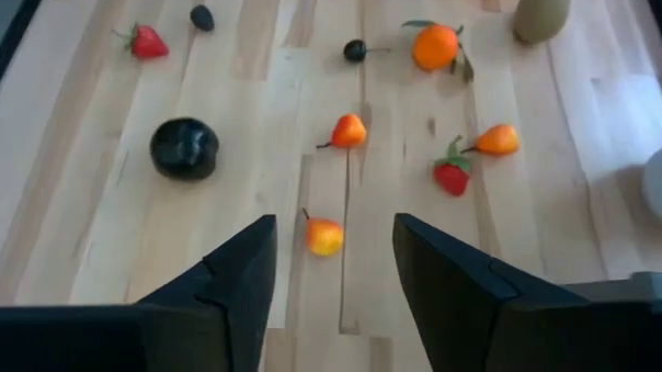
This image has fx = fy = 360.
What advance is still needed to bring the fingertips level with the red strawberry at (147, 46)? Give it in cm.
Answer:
29.6 cm
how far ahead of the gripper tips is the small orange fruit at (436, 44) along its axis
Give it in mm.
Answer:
287 mm
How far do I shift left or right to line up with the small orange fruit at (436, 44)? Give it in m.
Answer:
right: 0.118 m
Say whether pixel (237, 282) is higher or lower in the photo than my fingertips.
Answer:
lower
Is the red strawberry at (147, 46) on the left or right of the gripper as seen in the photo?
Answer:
left
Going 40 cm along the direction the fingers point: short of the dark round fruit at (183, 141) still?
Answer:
no
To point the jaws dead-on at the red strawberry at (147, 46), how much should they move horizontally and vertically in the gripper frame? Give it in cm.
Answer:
left: 17.9 cm; up: 4.9 cm
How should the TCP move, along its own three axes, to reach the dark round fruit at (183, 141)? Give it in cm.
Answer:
left: 11.6 cm; down: 2.4 cm; forward: 19.2 cm
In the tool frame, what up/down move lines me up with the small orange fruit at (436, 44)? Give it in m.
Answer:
up: 0.051 m
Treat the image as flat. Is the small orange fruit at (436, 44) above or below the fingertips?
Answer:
above
